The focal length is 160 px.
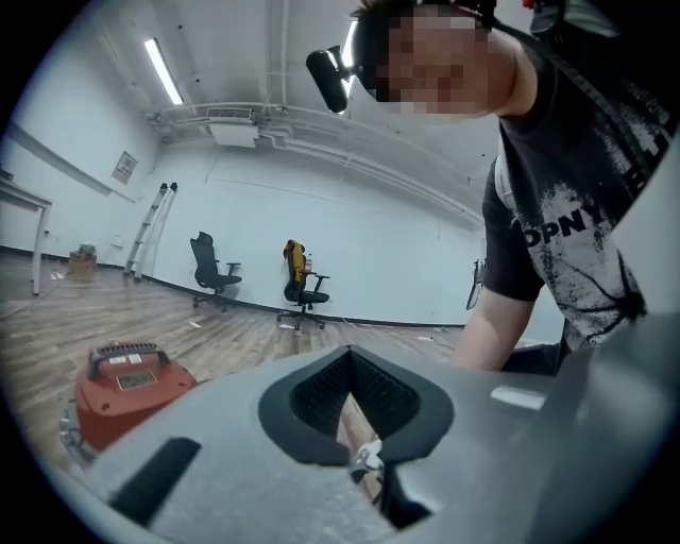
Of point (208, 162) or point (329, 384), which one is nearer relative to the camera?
point (329, 384)

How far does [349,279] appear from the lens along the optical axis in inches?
108.32

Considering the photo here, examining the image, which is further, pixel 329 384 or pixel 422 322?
pixel 422 322

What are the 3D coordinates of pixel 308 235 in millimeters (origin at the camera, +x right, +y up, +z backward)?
(-544, 580, -2620)

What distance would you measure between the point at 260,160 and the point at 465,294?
528.4cm

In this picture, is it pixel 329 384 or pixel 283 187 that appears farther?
pixel 283 187

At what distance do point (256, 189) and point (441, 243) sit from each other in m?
3.84

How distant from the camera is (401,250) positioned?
116.63 inches

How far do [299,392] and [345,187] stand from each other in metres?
3.13

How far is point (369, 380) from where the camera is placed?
8.6 centimetres

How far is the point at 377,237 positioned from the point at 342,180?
1259mm

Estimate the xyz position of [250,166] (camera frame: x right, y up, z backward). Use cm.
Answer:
(-165.9, 189.5, -239.7)

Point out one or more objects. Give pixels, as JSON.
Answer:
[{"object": "vacuum", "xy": [122, 388]}]

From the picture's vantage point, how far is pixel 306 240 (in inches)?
102.82

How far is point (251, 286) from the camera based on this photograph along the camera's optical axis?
2432 mm

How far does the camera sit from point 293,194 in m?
2.57

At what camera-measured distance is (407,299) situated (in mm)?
2979

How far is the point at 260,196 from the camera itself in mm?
2449
